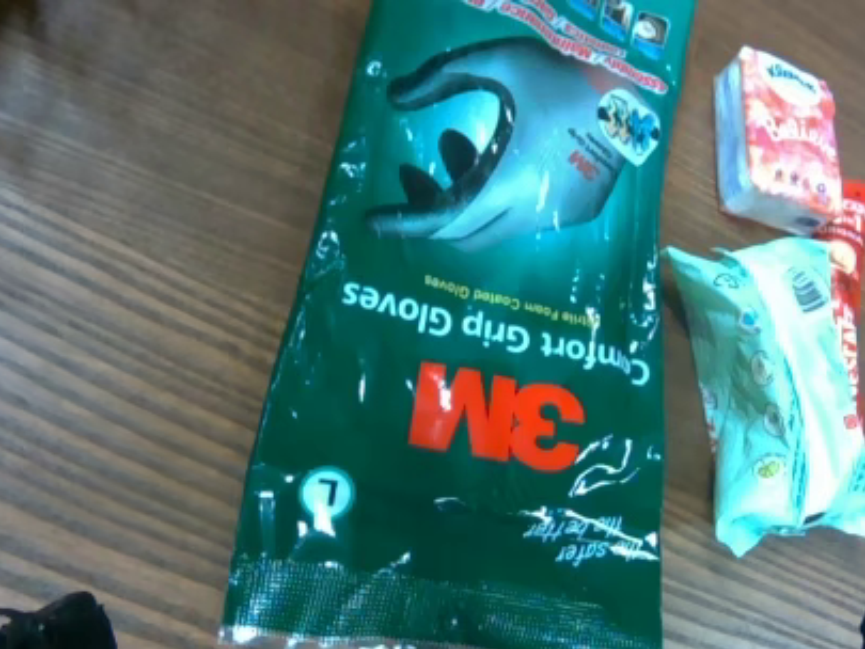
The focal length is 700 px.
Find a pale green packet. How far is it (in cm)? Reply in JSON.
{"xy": [793, 460], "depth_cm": 24.4}
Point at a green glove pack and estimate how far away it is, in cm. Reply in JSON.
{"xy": [447, 532], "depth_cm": 21.5}
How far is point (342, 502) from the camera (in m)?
0.21
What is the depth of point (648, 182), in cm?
27.7
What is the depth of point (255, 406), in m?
0.22
